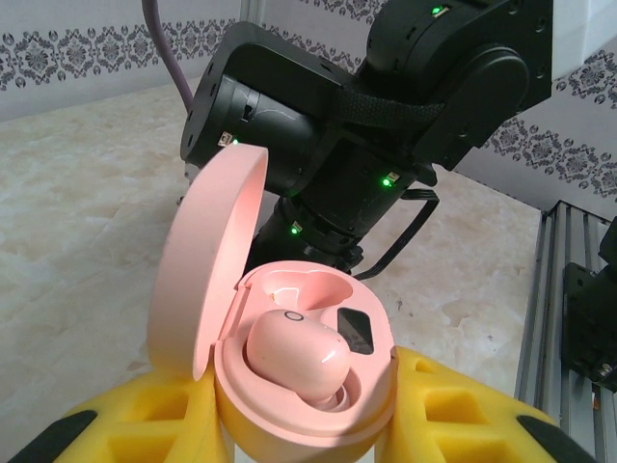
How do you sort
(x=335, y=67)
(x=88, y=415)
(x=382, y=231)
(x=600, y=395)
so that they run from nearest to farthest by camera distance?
(x=88, y=415) < (x=335, y=67) < (x=600, y=395) < (x=382, y=231)

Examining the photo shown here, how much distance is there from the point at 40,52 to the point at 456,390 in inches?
26.65

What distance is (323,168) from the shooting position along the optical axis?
20.7 cm

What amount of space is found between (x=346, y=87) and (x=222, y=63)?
57 millimetres

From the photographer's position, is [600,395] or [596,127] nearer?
[600,395]

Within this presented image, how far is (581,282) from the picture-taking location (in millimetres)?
498

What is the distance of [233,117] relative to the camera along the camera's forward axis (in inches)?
6.46

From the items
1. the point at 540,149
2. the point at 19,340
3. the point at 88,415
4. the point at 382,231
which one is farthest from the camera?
the point at 540,149

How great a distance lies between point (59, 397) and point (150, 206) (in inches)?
9.18

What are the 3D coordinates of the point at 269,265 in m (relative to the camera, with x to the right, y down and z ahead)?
(-0.009, 0.008, 0.104)

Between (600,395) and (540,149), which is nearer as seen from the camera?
(600,395)

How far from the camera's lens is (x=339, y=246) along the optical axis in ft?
0.75

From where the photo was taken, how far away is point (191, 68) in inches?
30.71

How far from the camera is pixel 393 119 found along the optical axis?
17.6cm

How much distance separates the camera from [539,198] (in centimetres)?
70.4

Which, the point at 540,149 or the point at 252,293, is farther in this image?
the point at 540,149

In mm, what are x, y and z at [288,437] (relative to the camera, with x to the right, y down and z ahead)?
(-2, 33, 62)

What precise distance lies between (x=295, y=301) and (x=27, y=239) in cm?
38.0

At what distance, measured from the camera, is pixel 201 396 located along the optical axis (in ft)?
0.21

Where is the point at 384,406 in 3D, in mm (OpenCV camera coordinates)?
(15, 32, 71)

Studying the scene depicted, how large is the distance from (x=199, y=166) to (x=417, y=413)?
0.15m

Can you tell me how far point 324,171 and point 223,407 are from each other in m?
0.16

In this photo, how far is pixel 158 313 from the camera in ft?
0.21
